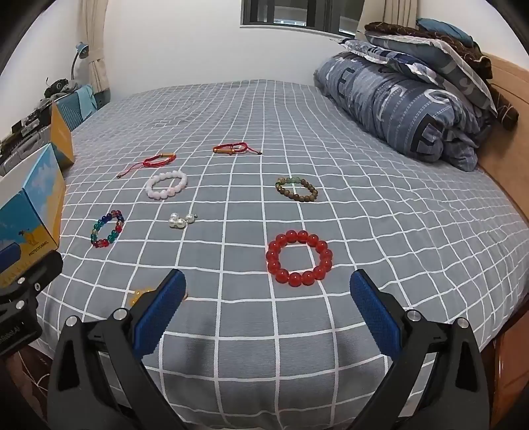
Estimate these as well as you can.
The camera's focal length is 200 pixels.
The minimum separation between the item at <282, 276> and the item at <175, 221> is 3.9 inches.
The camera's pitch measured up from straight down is 49°.
